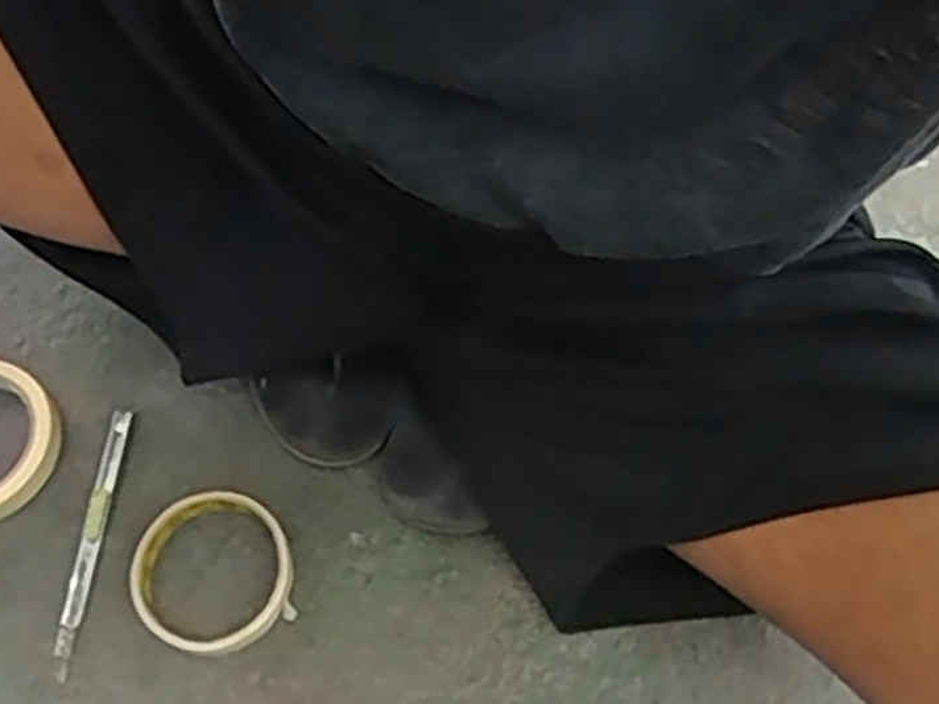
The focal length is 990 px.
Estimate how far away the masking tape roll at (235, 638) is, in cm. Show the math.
Edges: (128, 572), (294, 572)
True size parallel to the image plane ≈ 9.2 cm
Size in the image = 294 - 128 = 166 px
Distance from the camera = focal length * true size / size in the image = 990 * 9.2 / 166 = 54.9 cm
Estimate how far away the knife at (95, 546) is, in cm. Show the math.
Edges: (124, 410), (56, 679)
True size parallel to the image plane ≈ 15.8 cm
Size in the image = sqrt((124 - 56)^2 + (679 - 410)^2) = 277 px
Distance from the camera = focal length * true size / size in the image = 990 * 15.8 / 277 = 56.5 cm
